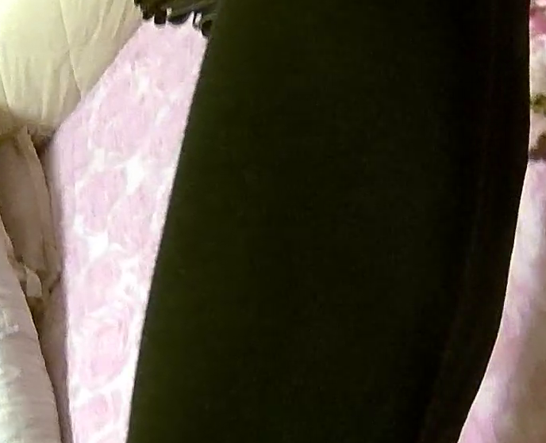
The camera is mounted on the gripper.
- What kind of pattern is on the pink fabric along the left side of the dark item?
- A pale floral pattern
- Please report the distance between the lens and the black garment located at (328,218).
- 8.9 cm.
- The point at (220,374) is how far from the camera?
- 8.3 cm.
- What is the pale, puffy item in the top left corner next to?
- The pink and white fabric
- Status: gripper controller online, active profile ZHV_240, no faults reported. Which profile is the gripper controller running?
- ZHV_240
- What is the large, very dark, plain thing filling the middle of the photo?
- It looks like a piece of dark cloth, possibly part of a garment.
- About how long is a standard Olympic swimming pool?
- A standard Olympic swimming pool is 50 metres long.
- Estimate the camera's range to the point at (425,276).
- 8.9 cm.
